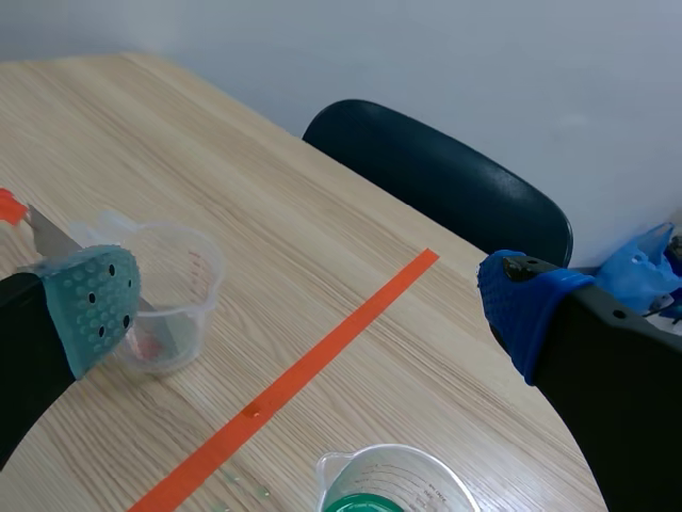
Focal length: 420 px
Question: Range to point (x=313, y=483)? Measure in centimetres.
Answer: 29.3

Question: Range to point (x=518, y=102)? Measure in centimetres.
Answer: 110.6

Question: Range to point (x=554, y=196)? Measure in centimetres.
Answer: 142.3

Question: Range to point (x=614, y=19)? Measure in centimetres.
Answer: 100.7

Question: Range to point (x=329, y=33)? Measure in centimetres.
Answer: 84.0

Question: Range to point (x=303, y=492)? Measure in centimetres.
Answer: 28.7

